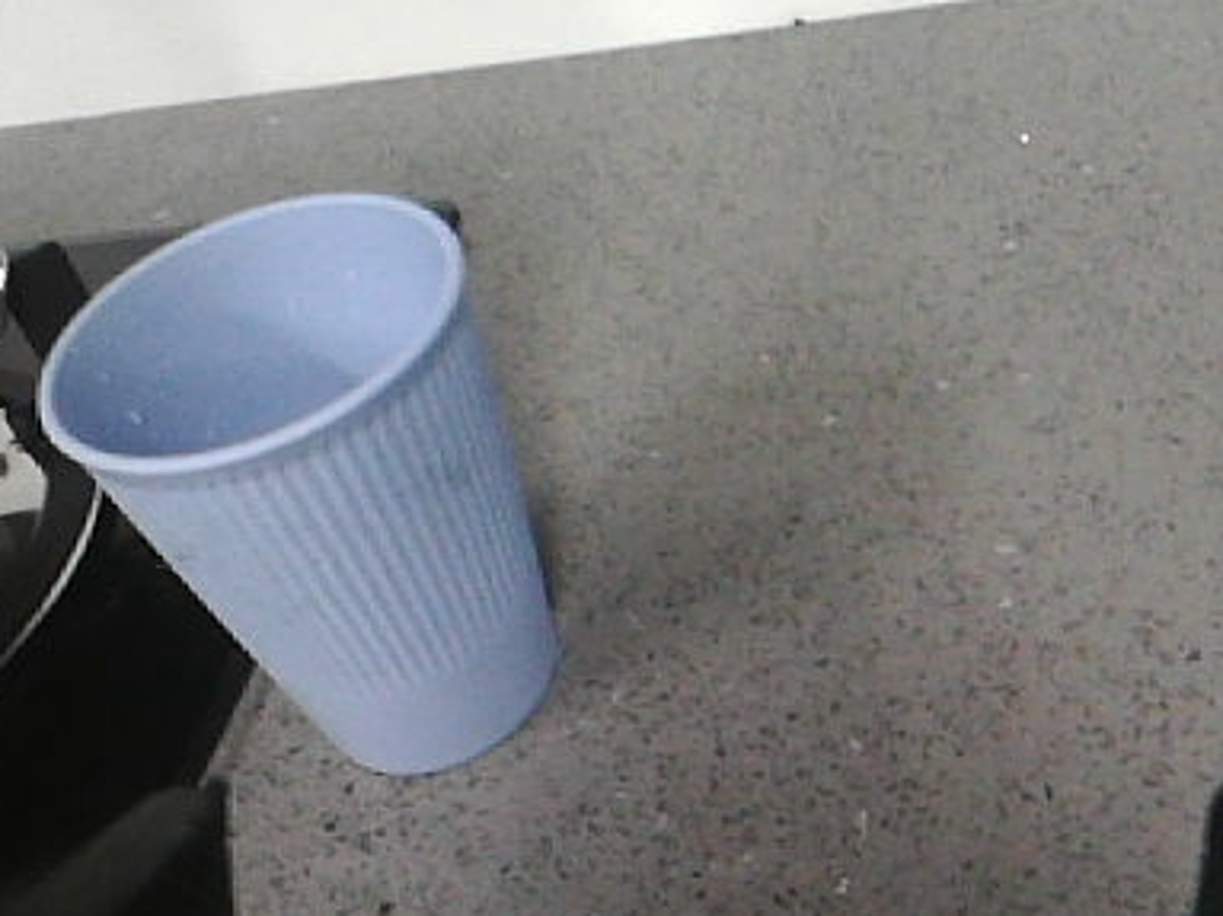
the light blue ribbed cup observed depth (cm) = 34
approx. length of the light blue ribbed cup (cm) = 12
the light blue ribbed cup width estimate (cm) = 7
